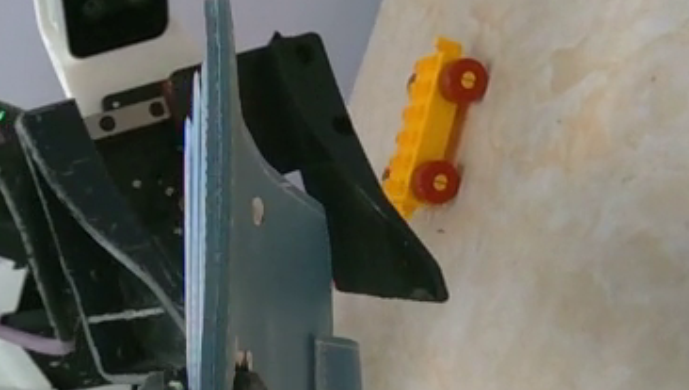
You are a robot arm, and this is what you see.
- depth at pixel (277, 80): 31 cm
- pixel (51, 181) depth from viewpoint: 27 cm
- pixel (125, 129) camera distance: 31 cm
